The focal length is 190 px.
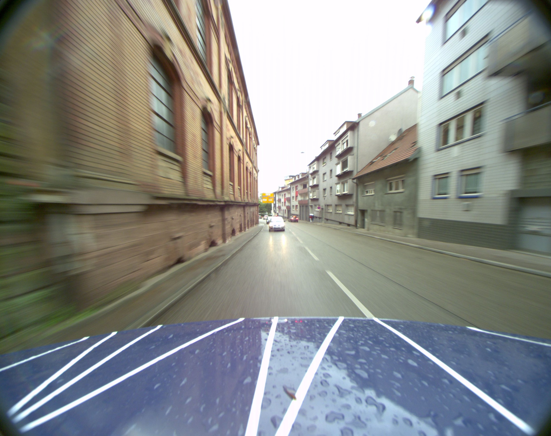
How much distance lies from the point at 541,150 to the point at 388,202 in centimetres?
879

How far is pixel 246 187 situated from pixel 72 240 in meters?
17.1

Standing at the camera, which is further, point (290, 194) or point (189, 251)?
point (290, 194)

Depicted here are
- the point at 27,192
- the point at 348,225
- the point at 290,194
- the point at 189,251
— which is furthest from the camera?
the point at 290,194

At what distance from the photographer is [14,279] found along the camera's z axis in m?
2.45

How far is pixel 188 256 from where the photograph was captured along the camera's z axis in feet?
21.9

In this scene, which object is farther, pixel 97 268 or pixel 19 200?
pixel 97 268

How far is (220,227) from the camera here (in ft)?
35.1

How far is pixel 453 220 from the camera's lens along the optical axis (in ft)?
31.9

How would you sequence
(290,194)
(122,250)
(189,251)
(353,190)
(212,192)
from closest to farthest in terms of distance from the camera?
(122,250), (189,251), (212,192), (353,190), (290,194)

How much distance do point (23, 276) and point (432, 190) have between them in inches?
596

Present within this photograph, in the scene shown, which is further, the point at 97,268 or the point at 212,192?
the point at 212,192

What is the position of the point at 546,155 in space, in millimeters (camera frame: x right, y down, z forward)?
(9016, -2139, 6469)

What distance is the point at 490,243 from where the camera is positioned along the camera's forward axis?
26.5ft

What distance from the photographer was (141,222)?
441 centimetres

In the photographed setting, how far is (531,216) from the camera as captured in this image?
697 centimetres

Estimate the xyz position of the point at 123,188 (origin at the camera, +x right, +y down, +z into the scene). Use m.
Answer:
(-2.92, -0.61, 3.69)

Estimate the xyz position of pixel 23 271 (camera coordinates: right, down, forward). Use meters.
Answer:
(-3.36, 0.67, 2.57)

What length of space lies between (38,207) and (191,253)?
15.4 feet

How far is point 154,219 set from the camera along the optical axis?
4.87 m

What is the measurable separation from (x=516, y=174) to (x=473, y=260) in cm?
356

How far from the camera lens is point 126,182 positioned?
392cm

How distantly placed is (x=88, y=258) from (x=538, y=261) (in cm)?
1234
